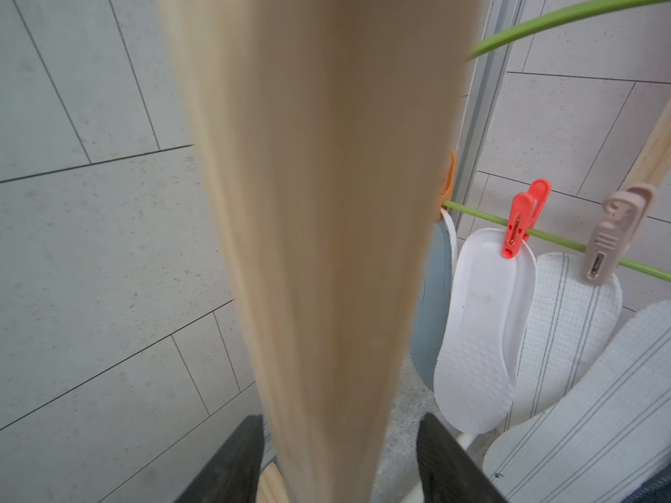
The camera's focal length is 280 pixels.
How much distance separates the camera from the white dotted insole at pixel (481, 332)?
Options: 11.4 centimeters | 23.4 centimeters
23.4 centimeters
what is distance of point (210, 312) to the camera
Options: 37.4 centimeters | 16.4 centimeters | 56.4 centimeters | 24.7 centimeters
24.7 centimeters
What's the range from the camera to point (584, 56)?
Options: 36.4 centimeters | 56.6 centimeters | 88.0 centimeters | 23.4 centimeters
36.4 centimeters
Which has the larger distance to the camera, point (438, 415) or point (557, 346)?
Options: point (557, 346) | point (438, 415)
point (438, 415)
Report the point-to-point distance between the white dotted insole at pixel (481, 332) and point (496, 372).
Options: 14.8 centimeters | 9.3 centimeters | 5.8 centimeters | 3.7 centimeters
3.7 centimeters
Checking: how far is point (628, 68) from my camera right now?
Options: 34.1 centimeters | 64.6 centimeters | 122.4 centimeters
34.1 centimeters
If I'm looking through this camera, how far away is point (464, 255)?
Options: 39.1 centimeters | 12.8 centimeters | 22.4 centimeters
22.4 centimeters
